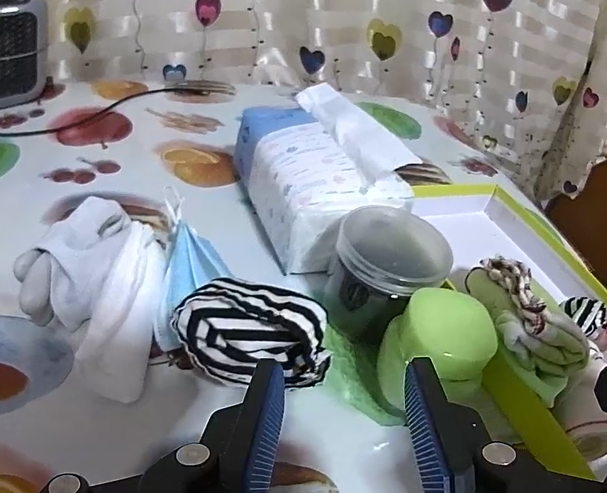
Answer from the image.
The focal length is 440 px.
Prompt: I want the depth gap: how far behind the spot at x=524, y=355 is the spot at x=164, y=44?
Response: 0.375m farther.

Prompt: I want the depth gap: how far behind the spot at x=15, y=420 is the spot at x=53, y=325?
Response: 0.049m farther.

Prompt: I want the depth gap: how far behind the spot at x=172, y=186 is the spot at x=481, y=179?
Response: 0.124m farther.

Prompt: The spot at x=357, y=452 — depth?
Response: It's roughly 0.204m from the lens.

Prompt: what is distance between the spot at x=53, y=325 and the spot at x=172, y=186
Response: Straight line: 0.161m.

